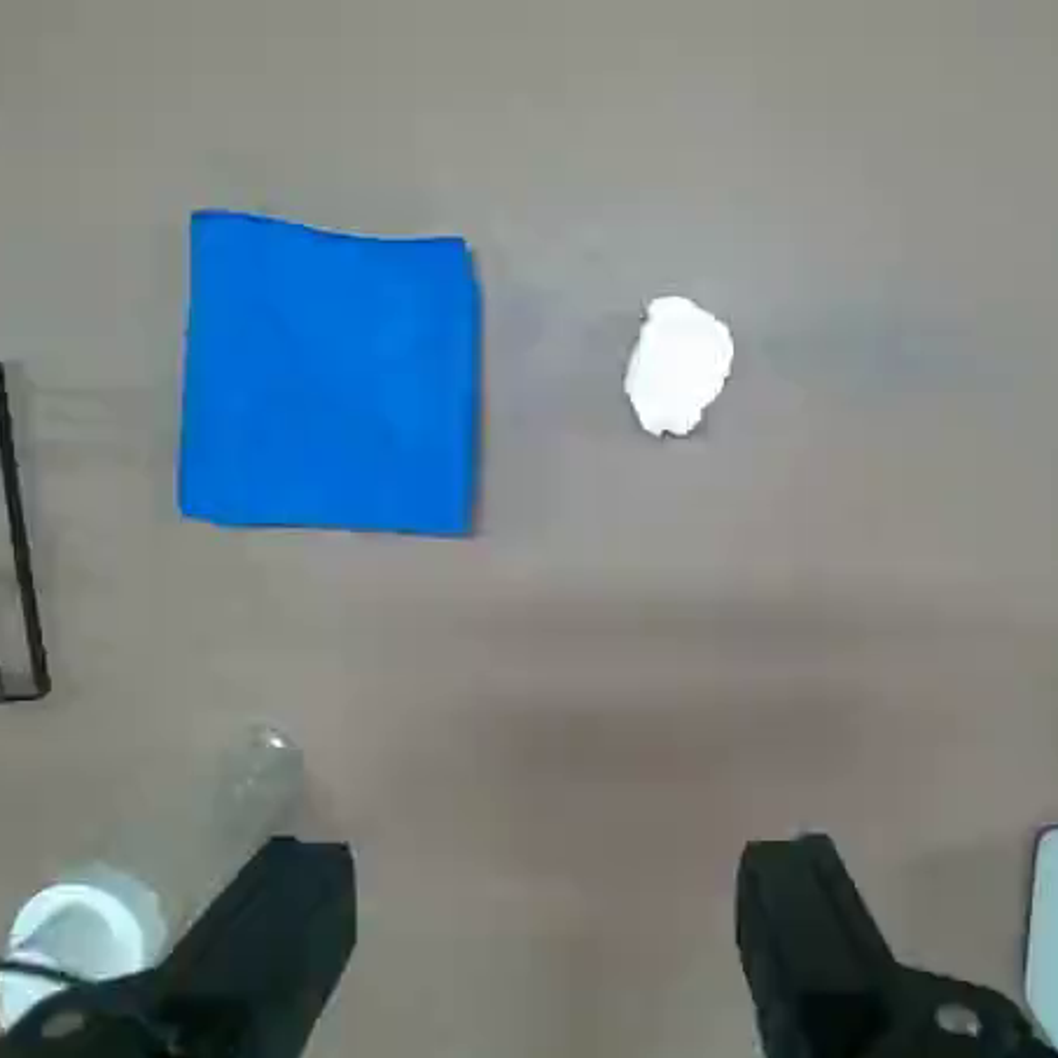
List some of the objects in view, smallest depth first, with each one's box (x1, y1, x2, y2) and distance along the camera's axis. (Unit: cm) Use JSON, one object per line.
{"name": "blue cloth", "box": [178, 210, 481, 535], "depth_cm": 55.7}
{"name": "crumpled white tissue", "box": [624, 297, 733, 437], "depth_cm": 56.0}

